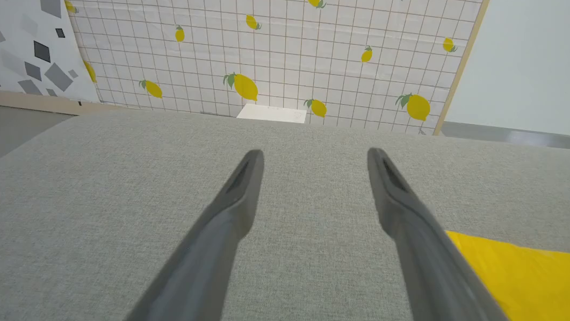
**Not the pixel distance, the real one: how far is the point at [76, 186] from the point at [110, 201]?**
about 5.0 centimeters

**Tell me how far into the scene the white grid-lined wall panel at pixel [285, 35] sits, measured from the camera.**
about 76.4 centimeters

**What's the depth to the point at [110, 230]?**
about 23.3 centimeters

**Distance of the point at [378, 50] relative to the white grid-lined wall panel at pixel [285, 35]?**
about 28.5 centimeters

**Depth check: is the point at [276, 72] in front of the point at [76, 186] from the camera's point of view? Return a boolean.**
false

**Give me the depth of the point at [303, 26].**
about 74.0 centimeters

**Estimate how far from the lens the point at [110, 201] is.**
about 25.9 centimeters

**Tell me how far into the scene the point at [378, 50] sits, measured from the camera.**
about 74.5 centimeters

